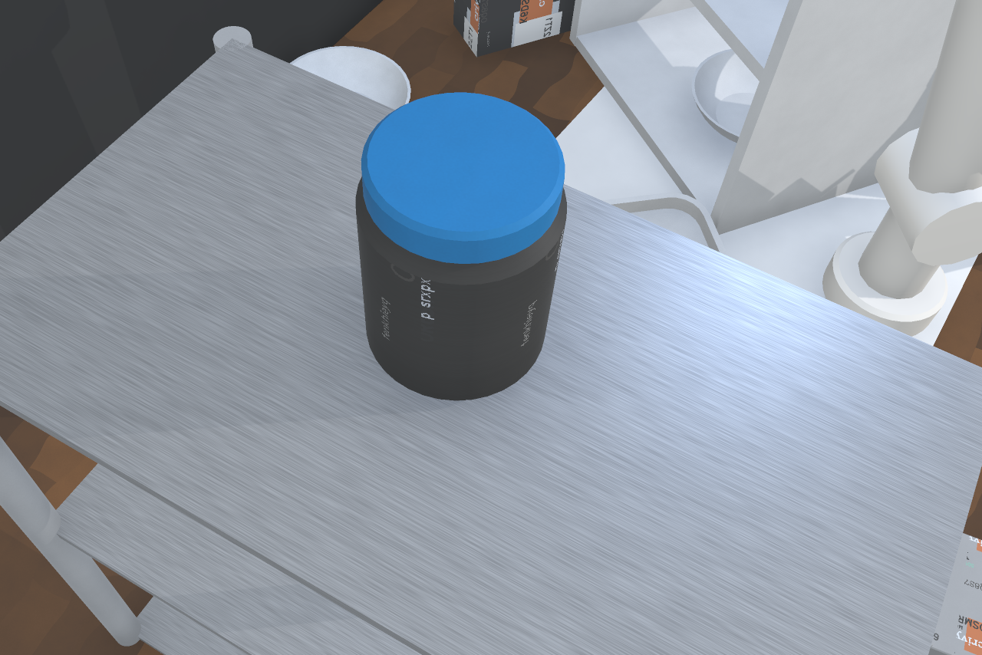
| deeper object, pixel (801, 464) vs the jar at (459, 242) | pixel (801, 464) |
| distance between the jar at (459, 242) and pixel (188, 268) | 15.7 centimetres |
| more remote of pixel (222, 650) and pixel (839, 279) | pixel (839, 279) |
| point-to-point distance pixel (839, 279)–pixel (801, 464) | 52.5 centimetres |
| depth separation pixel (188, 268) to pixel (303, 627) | 9.7 centimetres |
